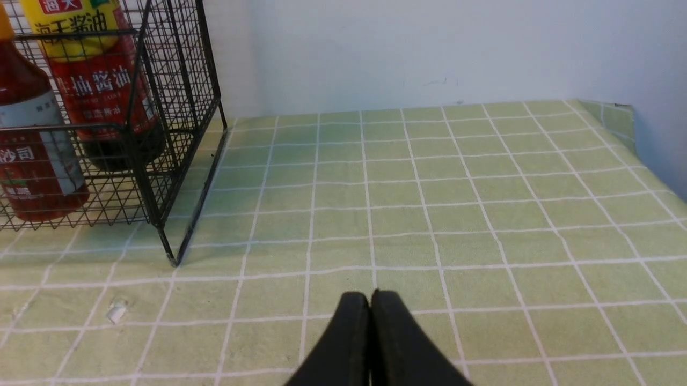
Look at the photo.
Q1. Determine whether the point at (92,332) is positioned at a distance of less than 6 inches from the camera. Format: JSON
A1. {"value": false}

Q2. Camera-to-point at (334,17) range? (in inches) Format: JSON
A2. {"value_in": 20.3}

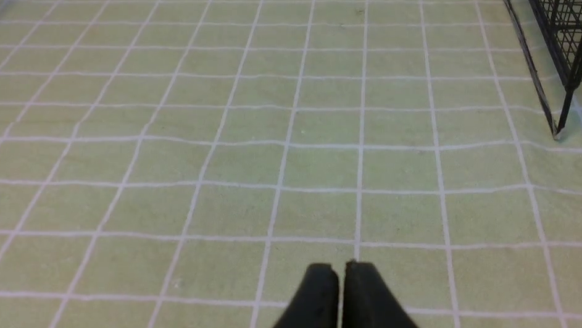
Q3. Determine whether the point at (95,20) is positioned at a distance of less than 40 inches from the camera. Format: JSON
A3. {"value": true}

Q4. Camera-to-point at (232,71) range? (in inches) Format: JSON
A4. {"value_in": 17.0}

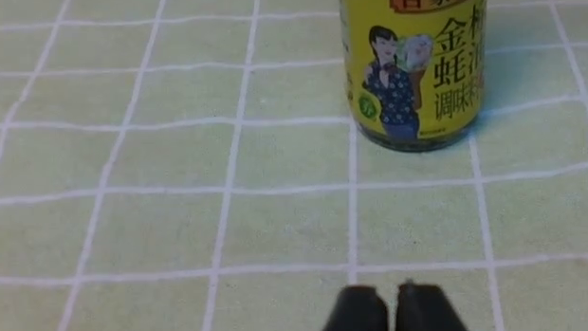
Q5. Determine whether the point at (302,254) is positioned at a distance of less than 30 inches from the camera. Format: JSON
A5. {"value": true}

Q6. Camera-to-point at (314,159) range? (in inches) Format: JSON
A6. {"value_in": 13.5}

